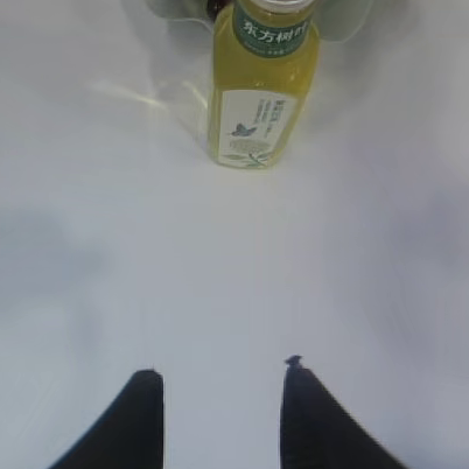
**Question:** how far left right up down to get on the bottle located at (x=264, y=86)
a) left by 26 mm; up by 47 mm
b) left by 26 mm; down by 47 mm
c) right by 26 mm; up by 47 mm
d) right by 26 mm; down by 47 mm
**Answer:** c)

